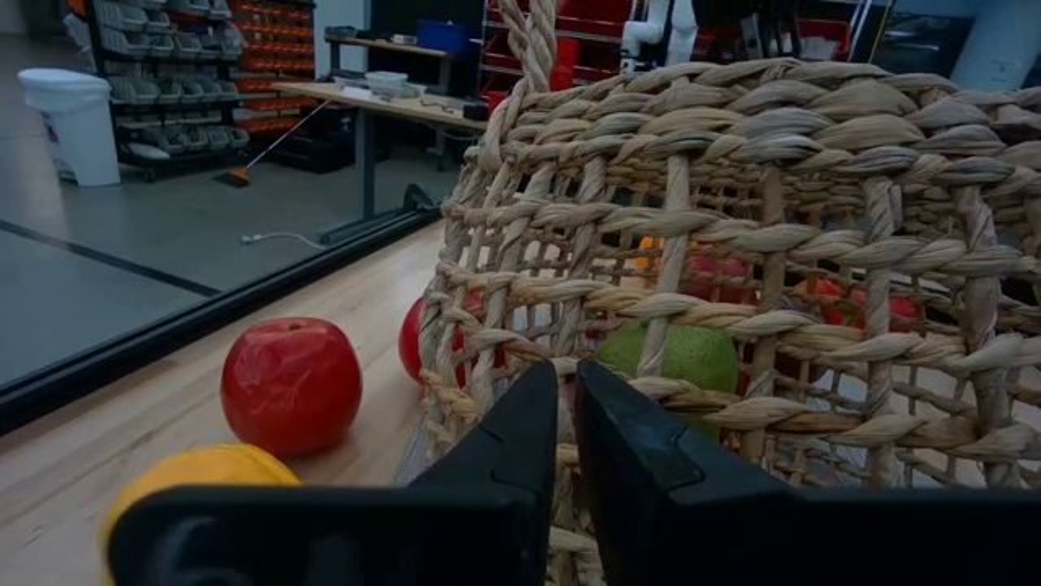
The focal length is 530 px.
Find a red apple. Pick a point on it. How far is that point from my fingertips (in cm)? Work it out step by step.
Where the fingertips would meet: pixel (573, 388), depth ≈ 11.0 cm
Red apple: pixel (290, 376), depth ≈ 29.3 cm
Ahead = object depth − fingertip depth = 29.3 − 11.0 = 18.3 cm
Right of the fingertips ≈ -14.1 cm
Down from the fingertips ≈ 2.6 cm
Total distance = √(ahead² + right² + down²) = √(18.3² + (-14.1)² + 2.6²) = 23.2 cm
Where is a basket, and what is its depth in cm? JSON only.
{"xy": [662, 160], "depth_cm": 14.4}
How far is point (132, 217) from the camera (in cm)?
242.7
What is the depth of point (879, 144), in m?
0.124
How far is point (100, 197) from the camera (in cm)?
258.2
